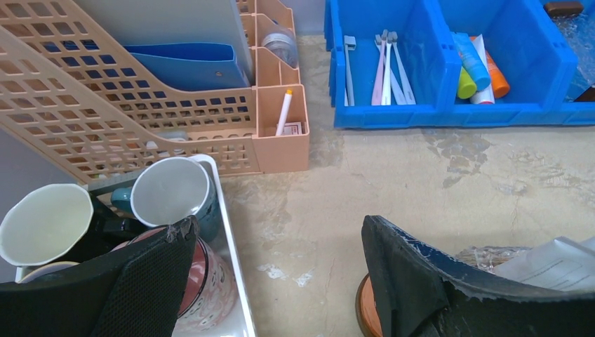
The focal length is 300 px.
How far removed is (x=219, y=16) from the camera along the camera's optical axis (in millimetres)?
315

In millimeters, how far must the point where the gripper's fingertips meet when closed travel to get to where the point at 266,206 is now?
270

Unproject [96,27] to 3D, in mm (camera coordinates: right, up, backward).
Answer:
(-210, 146, -304)

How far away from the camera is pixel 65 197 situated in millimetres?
300

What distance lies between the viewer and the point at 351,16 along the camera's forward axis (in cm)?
52.7

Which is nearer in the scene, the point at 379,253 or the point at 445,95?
the point at 379,253

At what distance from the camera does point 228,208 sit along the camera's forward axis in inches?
16.25

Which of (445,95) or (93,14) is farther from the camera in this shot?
(445,95)

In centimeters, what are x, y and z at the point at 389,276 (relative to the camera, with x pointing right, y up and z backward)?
(3.5, -4.2, -12.0)

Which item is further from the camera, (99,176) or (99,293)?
(99,176)

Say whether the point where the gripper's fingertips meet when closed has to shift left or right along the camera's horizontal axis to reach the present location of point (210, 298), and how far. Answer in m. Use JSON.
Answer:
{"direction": "left", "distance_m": 0.074}

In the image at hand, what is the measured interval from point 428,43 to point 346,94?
0.455 feet

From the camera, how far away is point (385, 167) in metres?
0.442

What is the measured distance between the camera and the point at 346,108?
1.385 feet

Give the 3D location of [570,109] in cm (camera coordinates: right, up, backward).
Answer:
(38.1, 8.7, -42.3)

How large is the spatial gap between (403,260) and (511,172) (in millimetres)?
431

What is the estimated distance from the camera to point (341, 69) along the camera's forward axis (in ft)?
1.283

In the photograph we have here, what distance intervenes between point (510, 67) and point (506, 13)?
3.57 inches

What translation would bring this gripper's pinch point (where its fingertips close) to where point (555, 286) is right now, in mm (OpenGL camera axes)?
(202, -63, -80)

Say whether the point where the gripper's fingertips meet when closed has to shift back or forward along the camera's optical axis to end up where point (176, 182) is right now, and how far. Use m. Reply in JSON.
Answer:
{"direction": "forward", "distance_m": 0.191}

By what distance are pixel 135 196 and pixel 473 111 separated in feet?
1.458

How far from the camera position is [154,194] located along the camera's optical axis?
1.080 feet

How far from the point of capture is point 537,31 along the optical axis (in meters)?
0.428

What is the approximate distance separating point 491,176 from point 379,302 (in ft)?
1.282

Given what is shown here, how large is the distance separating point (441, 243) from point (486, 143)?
18.6 cm

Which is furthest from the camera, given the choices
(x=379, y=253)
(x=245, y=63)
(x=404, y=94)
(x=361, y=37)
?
(x=361, y=37)

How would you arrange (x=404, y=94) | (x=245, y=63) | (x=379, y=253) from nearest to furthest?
(x=379, y=253)
(x=245, y=63)
(x=404, y=94)
